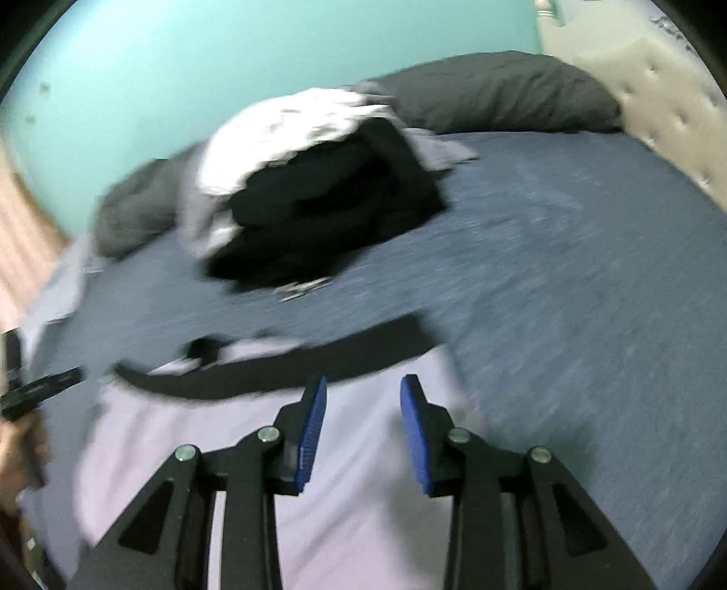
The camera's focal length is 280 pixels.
estimated depth of the lilac skirt near x=363, y=476 (millimetres)	179
range to the spot at pixel x=360, y=534 (millimetres)	151
foreground pick, the spot at pixel x=288, y=424 vs the spot at pixel x=216, y=416	spot at pixel x=288, y=424
the spot at pixel x=262, y=294 depth estimate (millimetres)	366
range to the spot at pixel x=562, y=231 (millimetres)	294
depth of the spot at pixel x=458, y=233 (millimetres)	346
